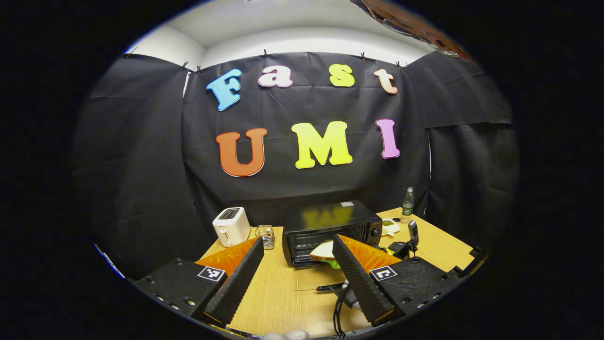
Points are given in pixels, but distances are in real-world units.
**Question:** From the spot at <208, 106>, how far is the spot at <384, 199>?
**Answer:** Looks like 139.9 cm.

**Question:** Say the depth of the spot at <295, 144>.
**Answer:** Its depth is about 84.8 cm.

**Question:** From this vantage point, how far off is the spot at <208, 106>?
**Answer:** Approximately 78.3 cm.

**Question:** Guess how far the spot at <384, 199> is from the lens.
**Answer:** That's 89.9 cm.

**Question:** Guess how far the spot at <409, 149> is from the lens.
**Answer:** It's 88.3 cm away.

